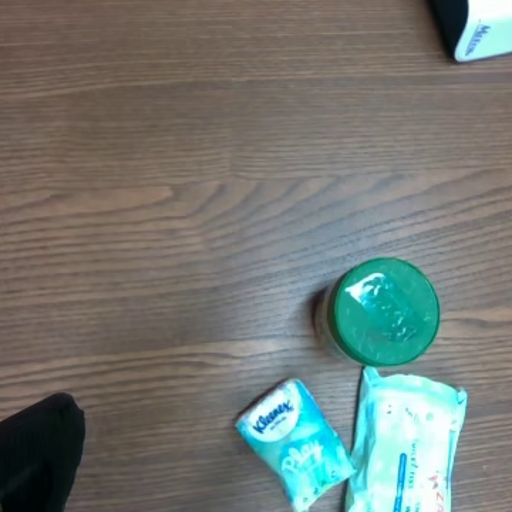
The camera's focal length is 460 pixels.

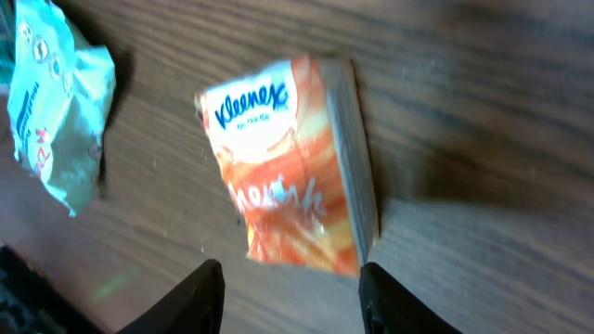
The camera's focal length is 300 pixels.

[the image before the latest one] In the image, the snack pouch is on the right.
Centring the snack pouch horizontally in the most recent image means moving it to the right.
